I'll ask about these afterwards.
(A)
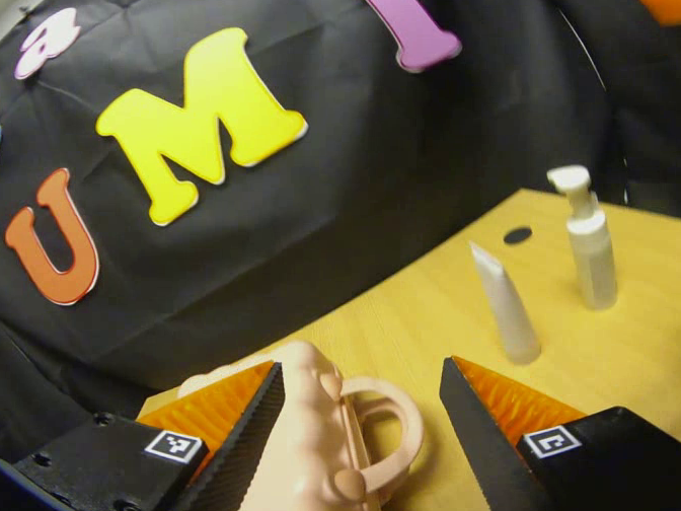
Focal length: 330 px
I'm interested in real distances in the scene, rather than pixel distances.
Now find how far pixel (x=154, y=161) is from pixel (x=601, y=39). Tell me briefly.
Close to 0.930 m.
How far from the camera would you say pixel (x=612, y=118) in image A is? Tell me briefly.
Estimated at 0.480 m.
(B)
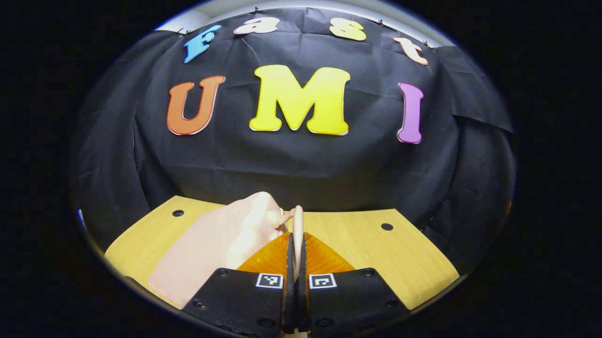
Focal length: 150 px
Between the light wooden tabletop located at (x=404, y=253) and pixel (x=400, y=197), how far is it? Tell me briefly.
About 0.312 m.
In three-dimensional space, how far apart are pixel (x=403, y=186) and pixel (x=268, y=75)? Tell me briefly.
Approximately 0.715 m.
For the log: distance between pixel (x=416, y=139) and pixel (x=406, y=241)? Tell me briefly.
Somewhere around 0.449 m.
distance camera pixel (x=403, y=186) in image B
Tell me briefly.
0.525 m, roughly.
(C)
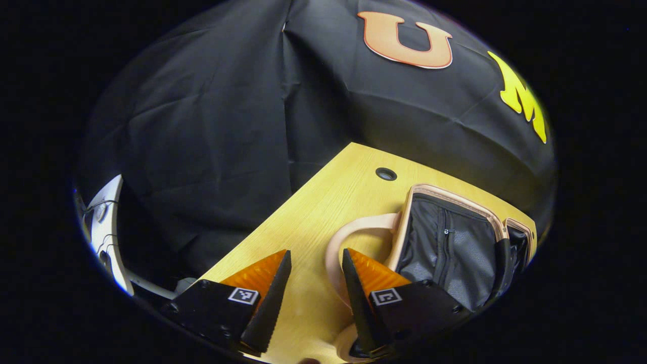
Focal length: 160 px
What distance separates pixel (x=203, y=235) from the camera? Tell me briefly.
0.381 m or so.
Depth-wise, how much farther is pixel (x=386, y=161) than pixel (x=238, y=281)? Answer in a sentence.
Depth difference is 0.315 m.
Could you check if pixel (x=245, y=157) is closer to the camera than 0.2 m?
No.
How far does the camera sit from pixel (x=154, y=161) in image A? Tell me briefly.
0.488 m, roughly.
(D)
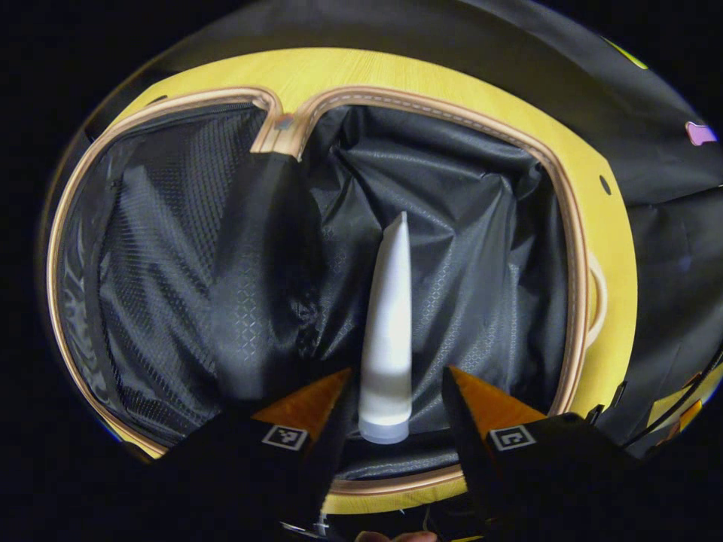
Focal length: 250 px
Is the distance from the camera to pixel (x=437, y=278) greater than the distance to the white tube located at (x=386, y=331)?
Yes.
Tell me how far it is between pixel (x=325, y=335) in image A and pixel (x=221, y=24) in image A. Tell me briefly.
About 0.681 m, straight-line.
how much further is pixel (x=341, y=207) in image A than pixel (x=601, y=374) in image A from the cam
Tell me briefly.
Approximately 0.354 m.
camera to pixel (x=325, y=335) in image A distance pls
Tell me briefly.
Estimated at 0.559 m.
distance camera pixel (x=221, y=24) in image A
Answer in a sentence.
It's 0.416 m away.
